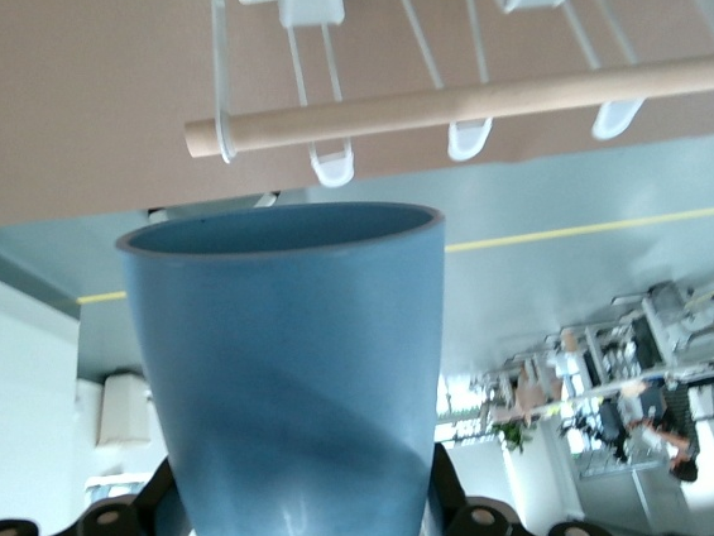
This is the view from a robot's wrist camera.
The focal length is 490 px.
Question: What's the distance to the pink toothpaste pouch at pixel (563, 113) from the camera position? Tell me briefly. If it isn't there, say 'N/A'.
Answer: N/A

Question: Give a pixel on the light-blue cup, and its distance along the optical axis in cm. If it isn't there, say 'N/A'.
Answer: (288, 345), 9 cm

Question: How far does pixel (269, 123) sit from pixel (181, 482)? Tell me briefly.
Answer: Roughly 11 cm in a straight line.

